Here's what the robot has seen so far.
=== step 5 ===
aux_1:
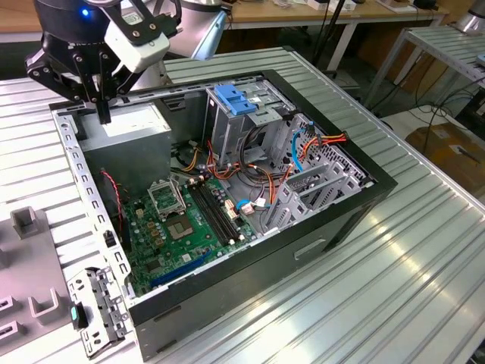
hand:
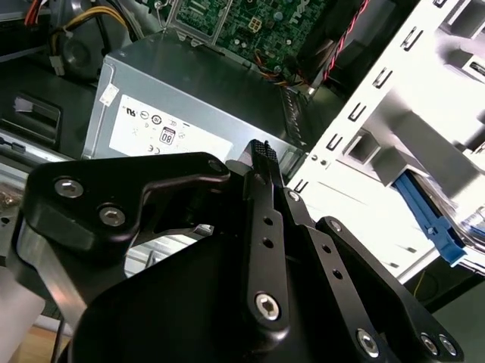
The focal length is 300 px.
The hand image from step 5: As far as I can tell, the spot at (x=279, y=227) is 95 millimeters from the camera.
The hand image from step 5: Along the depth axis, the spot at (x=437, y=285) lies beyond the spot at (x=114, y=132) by 1493 millimeters.
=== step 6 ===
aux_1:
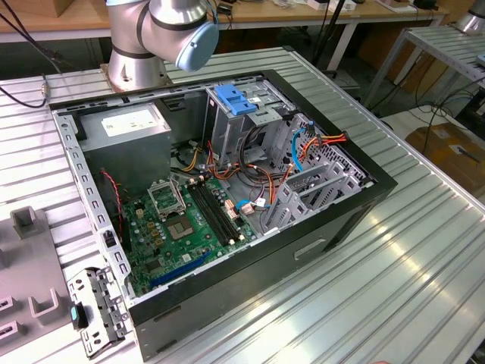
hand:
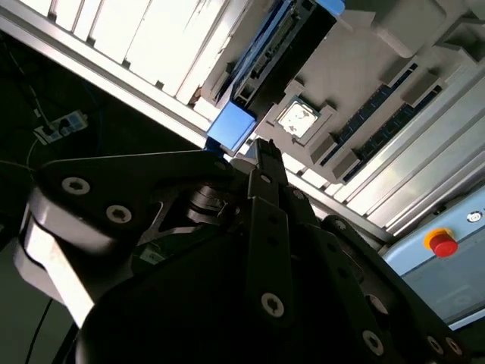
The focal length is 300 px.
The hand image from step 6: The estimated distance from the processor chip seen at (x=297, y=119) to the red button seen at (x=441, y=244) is 246 millimeters.
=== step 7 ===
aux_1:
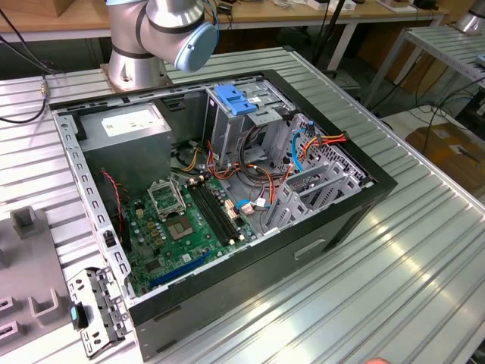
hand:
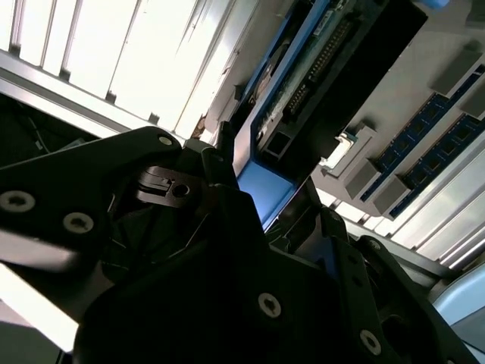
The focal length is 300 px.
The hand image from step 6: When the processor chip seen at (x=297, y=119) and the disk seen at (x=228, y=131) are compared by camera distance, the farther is the processor chip.
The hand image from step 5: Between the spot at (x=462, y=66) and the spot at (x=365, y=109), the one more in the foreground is the spot at (x=365, y=109).
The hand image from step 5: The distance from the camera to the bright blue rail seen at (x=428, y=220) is 287 millimeters.
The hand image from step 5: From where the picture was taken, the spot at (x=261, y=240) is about 84 millimeters away.
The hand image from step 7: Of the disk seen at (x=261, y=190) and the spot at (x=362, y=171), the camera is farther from the spot at (x=362, y=171).
